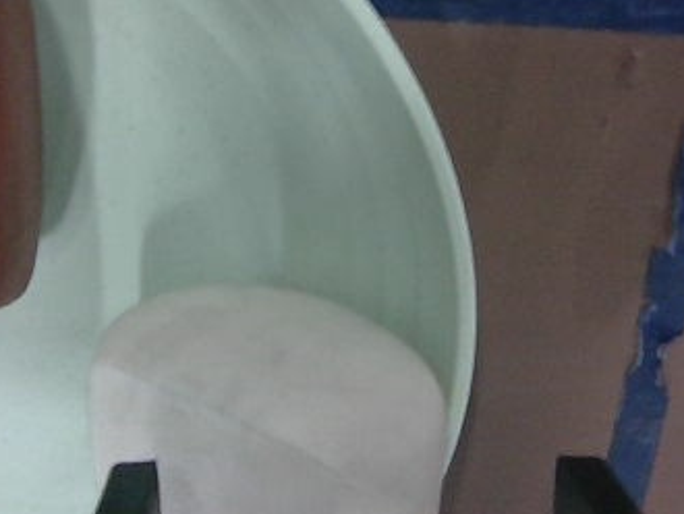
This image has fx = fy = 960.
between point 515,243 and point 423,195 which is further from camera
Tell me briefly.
Seen from the camera, of point 515,243 and point 423,195 the further one is point 515,243.
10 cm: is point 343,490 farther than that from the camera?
yep
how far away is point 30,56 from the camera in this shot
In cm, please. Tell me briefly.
Seen from the camera, point 30,56 lies at a depth of 14.8 cm.
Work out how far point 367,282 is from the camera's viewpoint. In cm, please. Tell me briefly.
Seen from the camera, point 367,282 lies at a depth of 17.8 cm.
